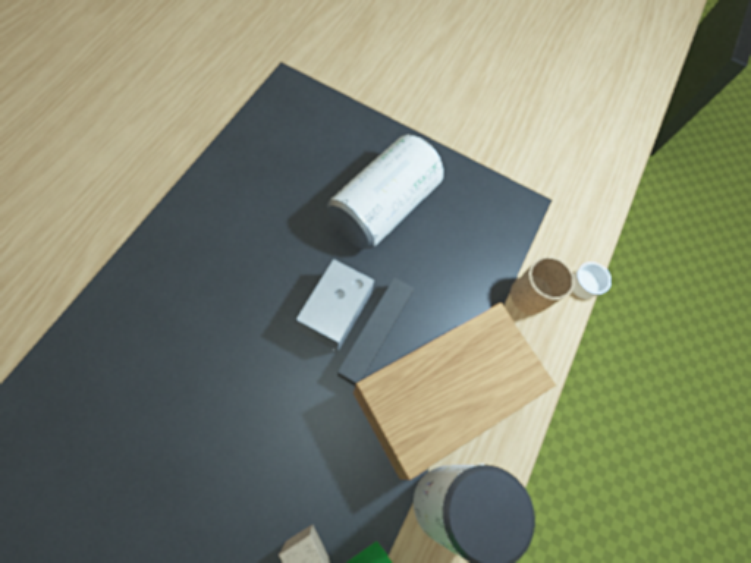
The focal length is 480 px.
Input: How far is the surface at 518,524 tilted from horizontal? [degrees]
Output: 0°
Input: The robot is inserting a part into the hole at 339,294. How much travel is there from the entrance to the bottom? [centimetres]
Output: 0.8 centimetres
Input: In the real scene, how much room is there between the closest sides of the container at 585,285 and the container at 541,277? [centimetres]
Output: 2.6 centimetres
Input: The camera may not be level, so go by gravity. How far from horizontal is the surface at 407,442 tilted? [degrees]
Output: 0°
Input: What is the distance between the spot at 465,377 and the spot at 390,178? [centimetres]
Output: 21.0 centimetres
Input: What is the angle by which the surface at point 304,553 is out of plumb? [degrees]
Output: 90°
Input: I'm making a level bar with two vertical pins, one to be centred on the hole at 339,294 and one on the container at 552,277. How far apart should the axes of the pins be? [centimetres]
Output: 21.1 centimetres
